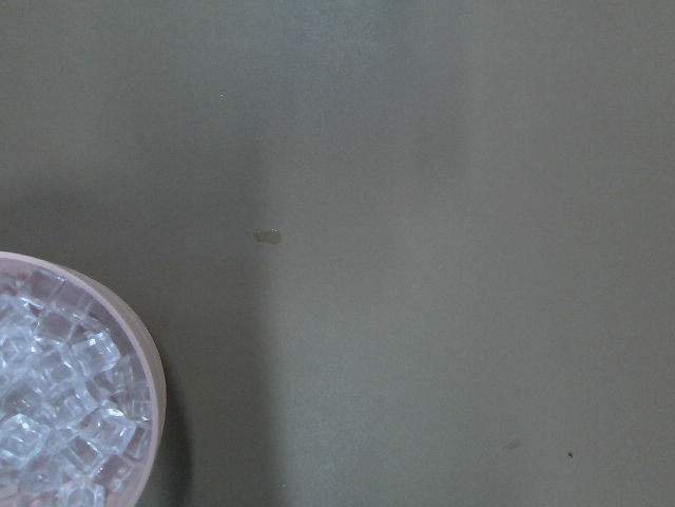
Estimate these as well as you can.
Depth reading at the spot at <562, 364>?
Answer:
The depth is 391 millimetres.
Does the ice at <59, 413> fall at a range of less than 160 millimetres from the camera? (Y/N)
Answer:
N
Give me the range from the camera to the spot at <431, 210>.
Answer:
Close to 386 millimetres.
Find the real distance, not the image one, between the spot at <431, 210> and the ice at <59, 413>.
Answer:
Around 302 millimetres, point to point.
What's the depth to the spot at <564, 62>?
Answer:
386 millimetres, roughly.
